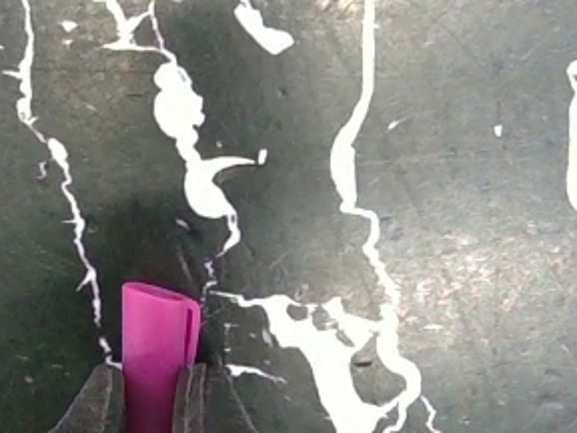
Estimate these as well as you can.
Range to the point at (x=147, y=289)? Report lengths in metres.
0.143

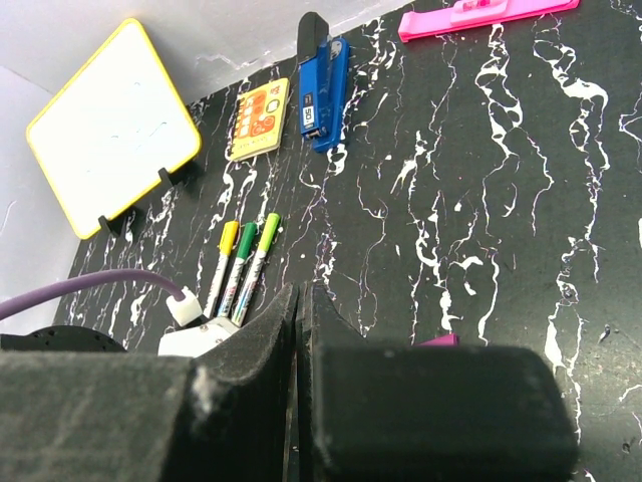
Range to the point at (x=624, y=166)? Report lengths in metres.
0.256

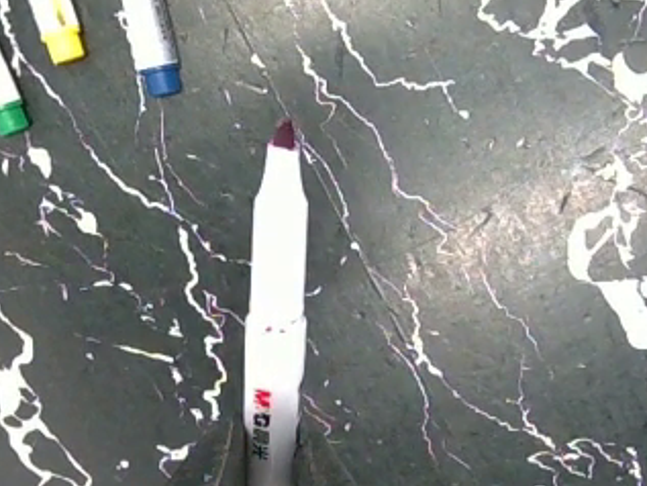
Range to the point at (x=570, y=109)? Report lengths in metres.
0.229

